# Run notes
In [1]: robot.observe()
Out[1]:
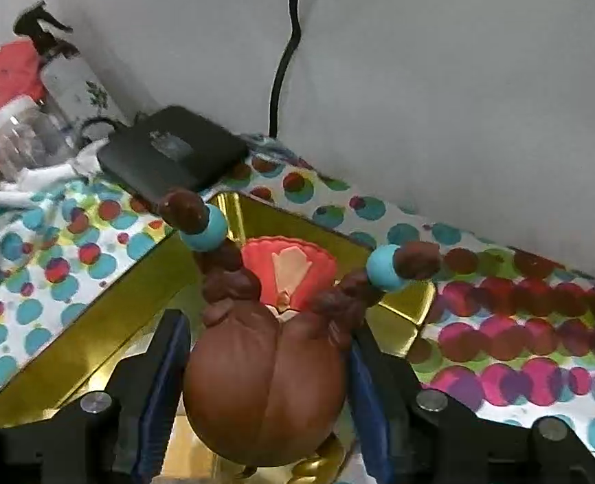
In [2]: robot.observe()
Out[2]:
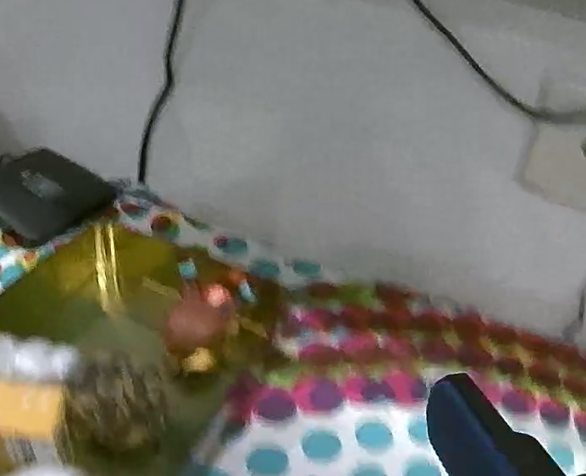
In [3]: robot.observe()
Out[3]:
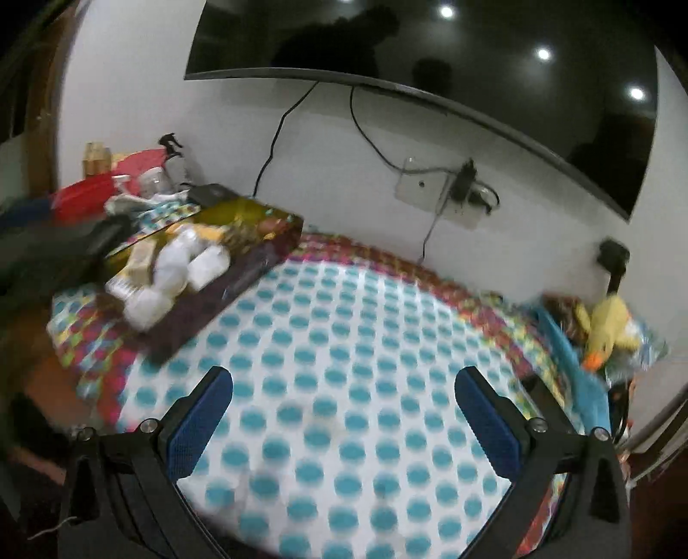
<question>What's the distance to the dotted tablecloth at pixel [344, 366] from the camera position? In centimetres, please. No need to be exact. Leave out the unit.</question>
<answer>29</answer>
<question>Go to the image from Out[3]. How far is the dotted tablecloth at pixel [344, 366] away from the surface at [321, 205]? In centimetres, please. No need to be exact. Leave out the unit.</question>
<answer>37</answer>
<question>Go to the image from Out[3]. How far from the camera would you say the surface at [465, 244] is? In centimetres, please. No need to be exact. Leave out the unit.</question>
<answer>49</answer>
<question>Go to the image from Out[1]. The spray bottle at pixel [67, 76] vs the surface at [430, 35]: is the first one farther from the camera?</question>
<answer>yes</answer>
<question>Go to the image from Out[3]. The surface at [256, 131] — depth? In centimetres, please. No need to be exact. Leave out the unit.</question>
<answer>49</answer>
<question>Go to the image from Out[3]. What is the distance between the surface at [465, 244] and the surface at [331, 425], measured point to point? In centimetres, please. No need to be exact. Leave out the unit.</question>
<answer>43</answer>
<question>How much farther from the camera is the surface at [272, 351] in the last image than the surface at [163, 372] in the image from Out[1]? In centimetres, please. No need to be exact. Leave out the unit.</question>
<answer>19</answer>
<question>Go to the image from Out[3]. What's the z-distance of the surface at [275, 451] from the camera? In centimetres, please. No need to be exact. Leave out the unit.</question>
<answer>19</answer>
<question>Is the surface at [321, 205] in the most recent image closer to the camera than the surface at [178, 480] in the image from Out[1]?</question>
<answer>no</answer>
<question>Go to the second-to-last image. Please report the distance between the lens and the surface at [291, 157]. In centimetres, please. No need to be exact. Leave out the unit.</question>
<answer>40</answer>
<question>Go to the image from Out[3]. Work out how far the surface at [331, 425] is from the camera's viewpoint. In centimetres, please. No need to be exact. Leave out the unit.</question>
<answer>23</answer>
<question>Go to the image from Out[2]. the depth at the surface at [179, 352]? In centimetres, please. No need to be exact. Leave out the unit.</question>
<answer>30</answer>
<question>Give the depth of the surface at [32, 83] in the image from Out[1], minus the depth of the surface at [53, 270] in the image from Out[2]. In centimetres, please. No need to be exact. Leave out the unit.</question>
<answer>6</answer>
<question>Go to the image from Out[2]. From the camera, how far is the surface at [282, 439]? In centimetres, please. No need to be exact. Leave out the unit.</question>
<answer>29</answer>
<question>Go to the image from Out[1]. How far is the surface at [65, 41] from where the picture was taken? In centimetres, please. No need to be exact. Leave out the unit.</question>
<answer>38</answer>
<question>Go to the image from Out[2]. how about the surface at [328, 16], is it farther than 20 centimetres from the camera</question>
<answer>yes</answer>
